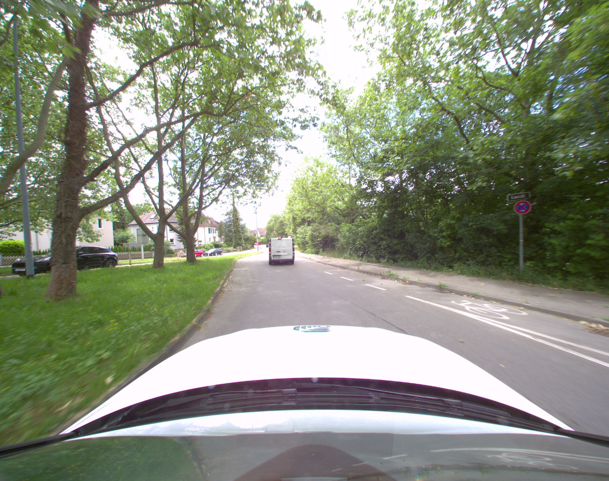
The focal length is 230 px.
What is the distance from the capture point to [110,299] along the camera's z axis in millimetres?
5520

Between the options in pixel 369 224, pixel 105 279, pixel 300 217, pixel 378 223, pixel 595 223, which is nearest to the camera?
pixel 595 223

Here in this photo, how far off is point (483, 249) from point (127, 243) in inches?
1790

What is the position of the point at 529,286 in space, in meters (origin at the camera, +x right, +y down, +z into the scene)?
(6.04, 1.28, 6.24)

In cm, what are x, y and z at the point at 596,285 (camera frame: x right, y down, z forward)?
(746, 118, 591)

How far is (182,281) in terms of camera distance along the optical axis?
8.26m

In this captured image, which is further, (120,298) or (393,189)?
(393,189)

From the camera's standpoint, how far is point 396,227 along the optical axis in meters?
13.1

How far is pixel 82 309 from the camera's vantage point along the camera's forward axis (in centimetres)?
449

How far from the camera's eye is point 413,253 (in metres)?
12.1

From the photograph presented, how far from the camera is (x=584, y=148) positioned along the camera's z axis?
4.38m

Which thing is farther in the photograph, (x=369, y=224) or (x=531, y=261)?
(x=369, y=224)

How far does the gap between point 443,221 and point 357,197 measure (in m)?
5.16

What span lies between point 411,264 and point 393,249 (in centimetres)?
186

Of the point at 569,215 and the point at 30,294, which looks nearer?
the point at 569,215

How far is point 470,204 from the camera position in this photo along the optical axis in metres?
10.0

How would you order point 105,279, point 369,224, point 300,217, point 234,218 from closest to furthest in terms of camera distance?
point 105,279, point 369,224, point 300,217, point 234,218

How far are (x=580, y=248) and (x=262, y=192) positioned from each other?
61.4ft

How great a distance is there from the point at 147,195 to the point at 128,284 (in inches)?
523

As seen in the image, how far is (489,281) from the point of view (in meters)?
7.07

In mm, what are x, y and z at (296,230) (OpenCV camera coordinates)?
(-2047, -1439, 37803)

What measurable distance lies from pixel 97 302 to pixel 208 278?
3.38 meters

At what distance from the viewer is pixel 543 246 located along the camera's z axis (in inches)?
264
